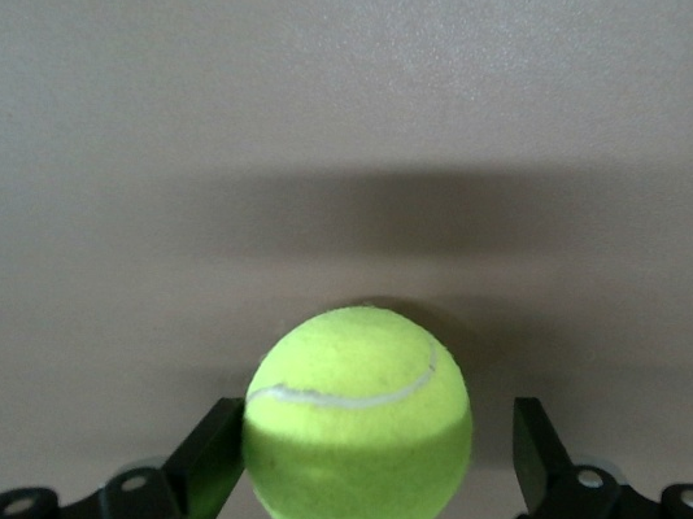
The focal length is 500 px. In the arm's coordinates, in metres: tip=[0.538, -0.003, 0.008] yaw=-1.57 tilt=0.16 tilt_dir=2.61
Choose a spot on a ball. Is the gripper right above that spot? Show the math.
Ball: pixel (358, 417)
Going straight down, the gripper lands at: (379, 411)
Offset right in the image ~ 0.001 m
Offset up in the image ~ 0.024 m
Image right, in the arm's axes = (cos(yaw), sin(yaw)) = (cos(-1.57), sin(-1.57)) = (0.001, -1.000)
Image up, in the arm's axes = (-sin(yaw), cos(yaw)) = (1.000, 0.001)
Move = offset right * image right + offset up * image up = 0.001 * (0.001, -1.000) + 0.024 * (1.000, 0.001) = (0.024, -0.001) m
New position = tip + move = (0.538, -0.003) + (0.024, -0.001) = (0.562, -0.004) m
Length of the move = sqrt(0.024**2 + (-0.001)**2) = 0.024 m
Lined up (within 0.02 m)? 0.024 >= 0.02, so no
